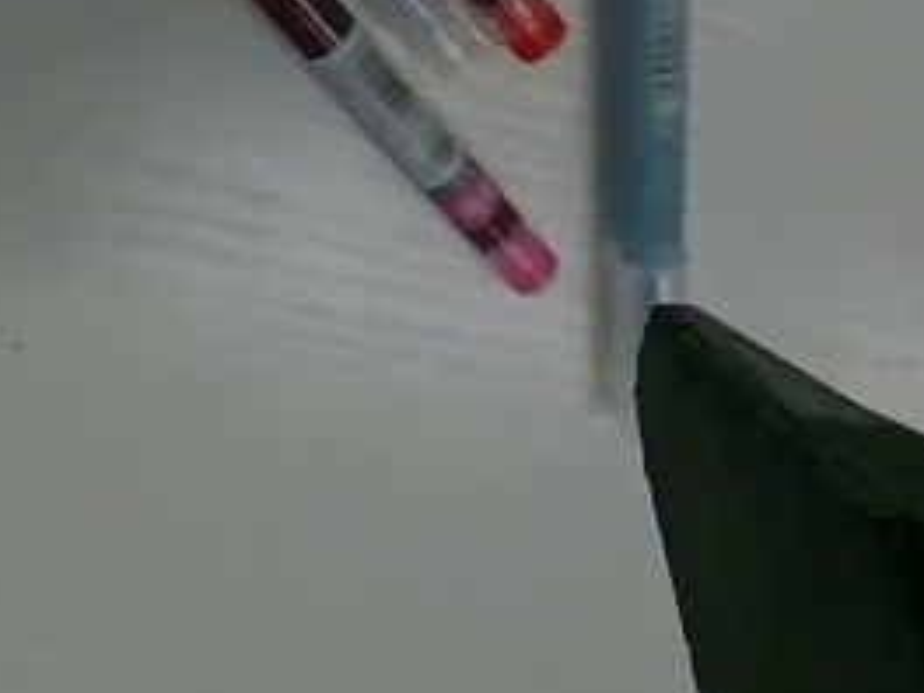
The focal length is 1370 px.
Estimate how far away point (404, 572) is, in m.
0.254
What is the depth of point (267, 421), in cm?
23.1
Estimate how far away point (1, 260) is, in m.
0.206
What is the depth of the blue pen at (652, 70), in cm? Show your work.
True size ≈ 1.3 cm
Endpoints: (600, 70), (687, 70)
Size in the image = 687 - 600 = 87 px
Distance from the camera = focal length · true size / size in the image = 1370 · 1.3 / 87 = 20.5 cm
